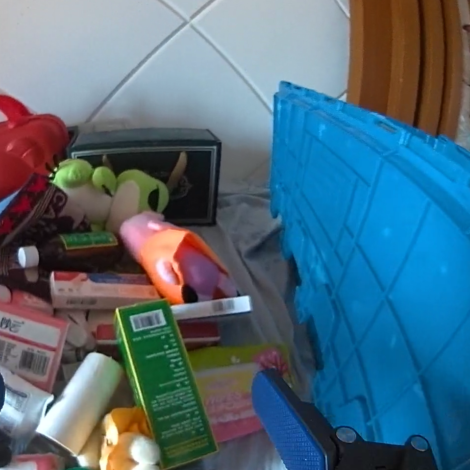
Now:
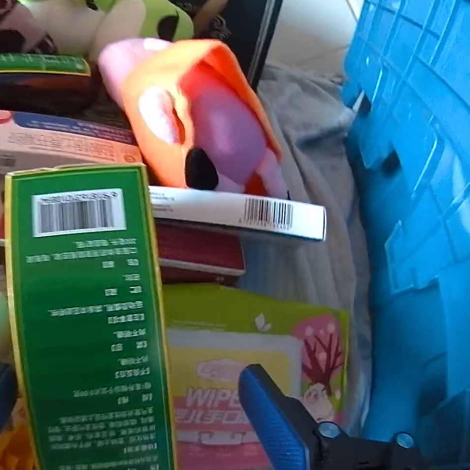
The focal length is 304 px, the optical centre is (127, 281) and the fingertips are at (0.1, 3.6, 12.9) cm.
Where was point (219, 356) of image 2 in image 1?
[216, 379]
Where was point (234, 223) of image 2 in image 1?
[208, 315]
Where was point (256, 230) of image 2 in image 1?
[219, 314]
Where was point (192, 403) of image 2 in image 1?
[209, 402]
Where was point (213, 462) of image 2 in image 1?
[229, 431]
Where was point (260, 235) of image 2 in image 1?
[223, 317]
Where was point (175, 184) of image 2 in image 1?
[178, 303]
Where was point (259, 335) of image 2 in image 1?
[234, 366]
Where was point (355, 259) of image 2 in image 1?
[291, 314]
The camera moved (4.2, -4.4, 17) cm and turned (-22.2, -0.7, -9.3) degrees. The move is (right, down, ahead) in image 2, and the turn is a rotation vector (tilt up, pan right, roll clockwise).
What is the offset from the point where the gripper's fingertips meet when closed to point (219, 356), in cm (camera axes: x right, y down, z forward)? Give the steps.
Match in image 1: (216, 379)
Lens distortion: too large to triangulate
Depth by eye: about 15.7 cm
Right of the camera: about 5.0 cm
Down from the camera: about 4.1 cm
From the fingertips = (right, down, depth) - fingertips = (5.0, 4.1, 15.7) - (0.1, 3.6, 12.9) = (4.9, 0.5, 2.8) cm
Between the fingers? no
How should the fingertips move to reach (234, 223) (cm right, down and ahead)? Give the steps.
Match in image 1: (208, 315)
Lens distortion: small
With the camera's turn undone = (208, 315) rotated by (22.2, 0.7, 9.3) degrees = (217, 209)
Parallax in x = 217 - 234 = -17 px
Pixels from centre = 217 - 127 = 90 px
Depth = (focal length * move right - pixels from centre * move ahead) / parallax = (304 * 4.2 - 90 * 17) / (-17) = (1276.8 - 1530) / (-17) = -253.2 / (-17) = 14.9 cm
Right of the camera: about 5.6 cm
Down from the camera: about -3.0 cm
From the fingertips = (right, down, depth) - fingertips = (5.6, -3.0, 14.9) - (0.1, 3.6, 12.9) = (5.5, -6.6, 2.0) cm
Between the fingers? no
